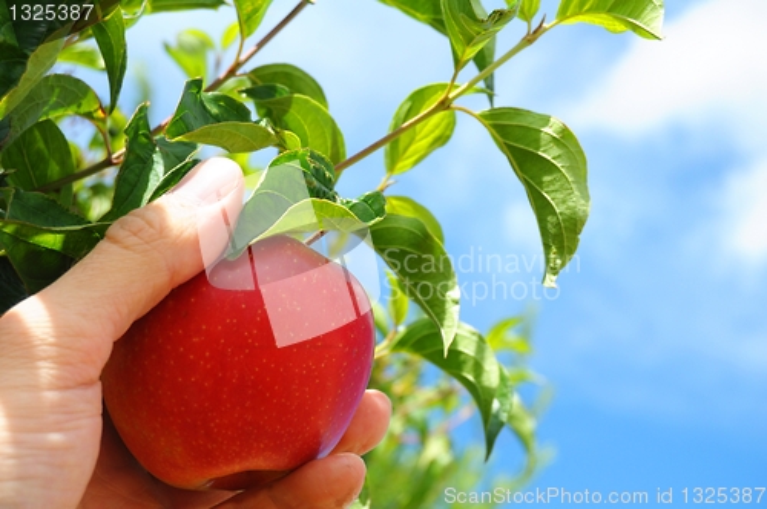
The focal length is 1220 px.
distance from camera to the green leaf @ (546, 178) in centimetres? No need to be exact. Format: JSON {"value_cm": 38}
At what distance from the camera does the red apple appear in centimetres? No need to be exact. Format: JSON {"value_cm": 33}
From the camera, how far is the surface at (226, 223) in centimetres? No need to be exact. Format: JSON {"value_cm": 34}
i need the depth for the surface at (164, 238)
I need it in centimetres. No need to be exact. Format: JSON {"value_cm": 33}
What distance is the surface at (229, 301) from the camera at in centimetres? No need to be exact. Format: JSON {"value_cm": 34}
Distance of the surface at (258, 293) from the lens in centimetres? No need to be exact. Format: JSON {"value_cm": 34}
